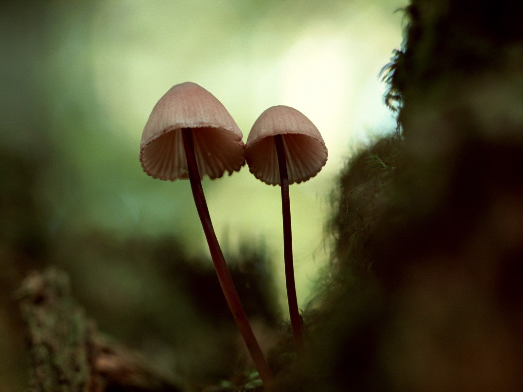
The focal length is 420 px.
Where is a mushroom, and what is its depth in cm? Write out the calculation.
Position in the image: (194, 157)
Opposite edges: (175, 86), (265, 383)
Size in the image = √((265 - 175)² + (383 - 86)²) = 310 px
True size ≈ 7.2 cm
Distance = focal length × true size / size in the image = 420 × 7.2 / 310 = 9.8 cm
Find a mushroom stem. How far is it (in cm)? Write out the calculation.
Position in the image: (221, 262)
Opposite edges: (181, 130), (265, 385)
Size in the image = √((265 - 181)² + (385 - 130)²) = 268 px
True size ≈ 6.0 cm
Distance = focal length × true size / size in the image = 420 × 6.0 / 268 = 9.4 cm
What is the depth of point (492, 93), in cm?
5.8
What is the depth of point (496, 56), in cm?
6.1
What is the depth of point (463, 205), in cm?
5.6
